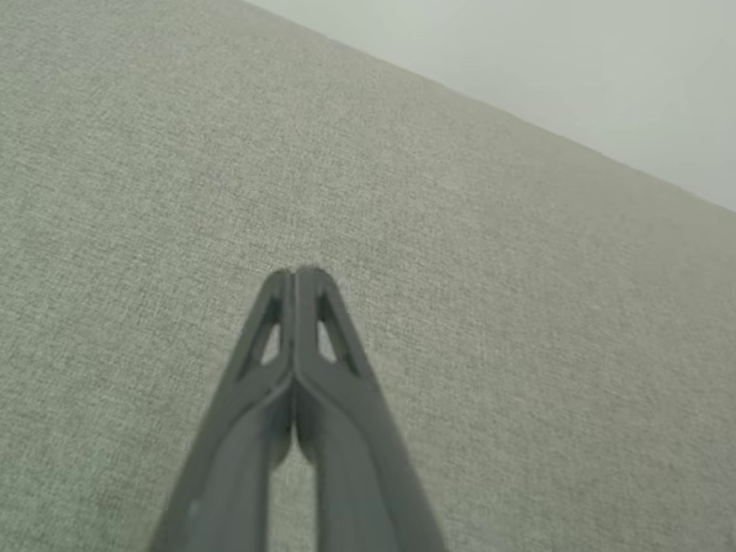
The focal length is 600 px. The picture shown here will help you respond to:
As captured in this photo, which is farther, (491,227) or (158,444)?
(491,227)

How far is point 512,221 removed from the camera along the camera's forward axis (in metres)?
0.322

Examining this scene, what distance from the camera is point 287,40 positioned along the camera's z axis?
395 mm

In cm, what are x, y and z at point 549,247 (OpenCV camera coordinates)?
(9.2, -1.5, 31.9)

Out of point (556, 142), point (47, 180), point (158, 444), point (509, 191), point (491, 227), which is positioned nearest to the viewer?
point (158, 444)

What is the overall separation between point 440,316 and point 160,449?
0.404ft

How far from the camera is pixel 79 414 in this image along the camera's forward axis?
0.521 feet

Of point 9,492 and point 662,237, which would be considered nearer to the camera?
point 9,492

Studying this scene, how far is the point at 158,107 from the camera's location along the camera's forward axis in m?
0.264

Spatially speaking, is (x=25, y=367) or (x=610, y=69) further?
(x=610, y=69)

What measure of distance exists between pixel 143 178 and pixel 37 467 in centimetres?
12.1

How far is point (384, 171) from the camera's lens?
30.3 centimetres

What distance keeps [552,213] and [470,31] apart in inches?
13.75

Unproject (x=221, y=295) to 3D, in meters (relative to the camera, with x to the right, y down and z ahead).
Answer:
(-0.051, 0.007, 0.204)

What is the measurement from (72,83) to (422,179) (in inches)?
6.90

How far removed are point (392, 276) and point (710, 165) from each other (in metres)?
0.594

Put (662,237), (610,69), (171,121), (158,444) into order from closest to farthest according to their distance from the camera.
(158,444)
(171,121)
(662,237)
(610,69)

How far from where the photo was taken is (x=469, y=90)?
66.4 centimetres

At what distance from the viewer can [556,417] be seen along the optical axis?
0.770 feet

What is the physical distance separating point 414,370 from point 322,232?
6.9cm

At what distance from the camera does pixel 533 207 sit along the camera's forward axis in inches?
13.62

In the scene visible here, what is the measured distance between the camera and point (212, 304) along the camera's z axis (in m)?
0.200

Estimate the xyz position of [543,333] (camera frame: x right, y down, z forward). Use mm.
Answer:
(74, 24, 265)
